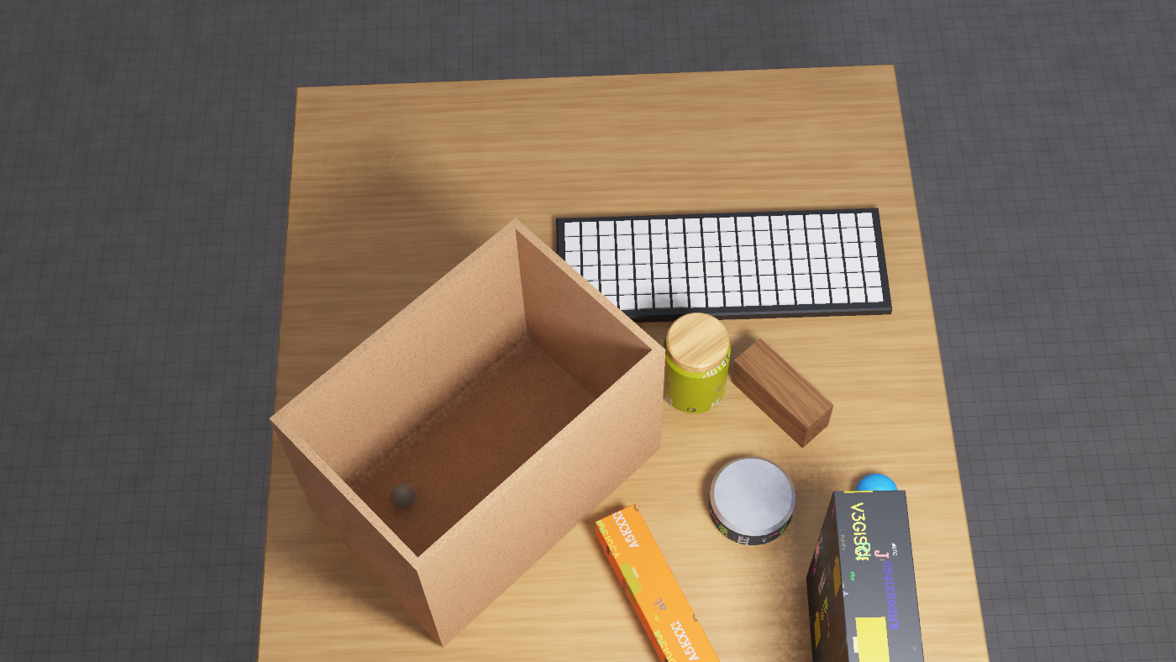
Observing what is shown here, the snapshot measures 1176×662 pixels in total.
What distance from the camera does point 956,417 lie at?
2613mm

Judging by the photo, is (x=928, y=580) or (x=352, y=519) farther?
(x=928, y=580)

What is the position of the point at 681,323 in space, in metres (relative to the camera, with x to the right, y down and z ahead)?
(0.093, -0.007, 1.548)

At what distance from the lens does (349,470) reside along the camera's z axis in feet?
5.110

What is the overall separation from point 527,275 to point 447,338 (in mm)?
101

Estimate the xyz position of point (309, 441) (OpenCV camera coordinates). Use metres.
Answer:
(-0.260, 0.103, 1.451)

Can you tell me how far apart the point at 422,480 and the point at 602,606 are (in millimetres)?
227

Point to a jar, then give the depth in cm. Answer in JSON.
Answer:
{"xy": [695, 363], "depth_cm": 152.7}

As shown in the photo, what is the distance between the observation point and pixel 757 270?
1685 millimetres

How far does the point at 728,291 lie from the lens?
5.489 feet

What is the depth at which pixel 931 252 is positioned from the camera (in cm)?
276.7

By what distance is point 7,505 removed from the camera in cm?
256.9

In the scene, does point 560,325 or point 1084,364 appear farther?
point 1084,364

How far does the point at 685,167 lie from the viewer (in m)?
1.768

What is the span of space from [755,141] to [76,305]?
1473 mm

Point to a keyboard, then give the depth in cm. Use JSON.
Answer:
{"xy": [733, 263], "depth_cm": 168.6}

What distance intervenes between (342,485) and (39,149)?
1821mm

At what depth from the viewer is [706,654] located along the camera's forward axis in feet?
4.787

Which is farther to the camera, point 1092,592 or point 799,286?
point 1092,592
